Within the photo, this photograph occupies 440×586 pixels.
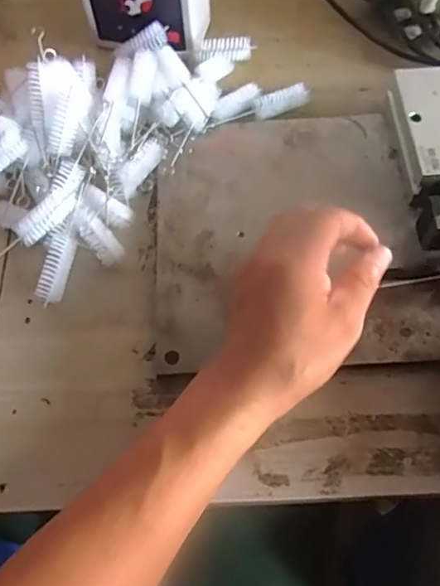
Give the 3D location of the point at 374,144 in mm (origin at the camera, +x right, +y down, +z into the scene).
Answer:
(131, -127, 477)

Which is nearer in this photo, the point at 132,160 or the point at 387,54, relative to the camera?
the point at 132,160

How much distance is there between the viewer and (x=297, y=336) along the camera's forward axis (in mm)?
331

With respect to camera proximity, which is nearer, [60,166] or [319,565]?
[60,166]

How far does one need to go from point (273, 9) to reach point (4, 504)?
1.748ft

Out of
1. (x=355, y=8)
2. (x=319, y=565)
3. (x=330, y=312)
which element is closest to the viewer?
(x=330, y=312)

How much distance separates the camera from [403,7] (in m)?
0.52

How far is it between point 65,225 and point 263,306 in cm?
18.6

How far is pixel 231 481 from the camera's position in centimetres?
37.1

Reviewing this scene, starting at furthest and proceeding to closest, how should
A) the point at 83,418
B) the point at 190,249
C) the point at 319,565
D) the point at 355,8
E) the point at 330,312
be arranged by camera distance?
1. the point at 319,565
2. the point at 355,8
3. the point at 190,249
4. the point at 83,418
5. the point at 330,312

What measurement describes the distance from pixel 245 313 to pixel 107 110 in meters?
0.22

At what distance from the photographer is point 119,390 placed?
0.40 m

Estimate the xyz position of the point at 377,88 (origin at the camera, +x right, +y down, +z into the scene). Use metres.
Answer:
(0.150, -0.196, 0.531)

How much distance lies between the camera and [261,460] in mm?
378

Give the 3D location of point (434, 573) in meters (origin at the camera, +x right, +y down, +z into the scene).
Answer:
(0.171, 0.223, 0.468)

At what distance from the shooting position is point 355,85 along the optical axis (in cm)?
53.3

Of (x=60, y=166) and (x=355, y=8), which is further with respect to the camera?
(x=355, y=8)

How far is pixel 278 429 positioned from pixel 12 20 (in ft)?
1.67

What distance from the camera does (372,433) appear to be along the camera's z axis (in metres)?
0.38

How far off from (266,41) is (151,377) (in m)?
0.37

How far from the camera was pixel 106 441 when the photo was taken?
15.13 inches

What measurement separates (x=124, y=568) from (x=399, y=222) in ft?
1.01

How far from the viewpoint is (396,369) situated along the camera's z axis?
1.328ft
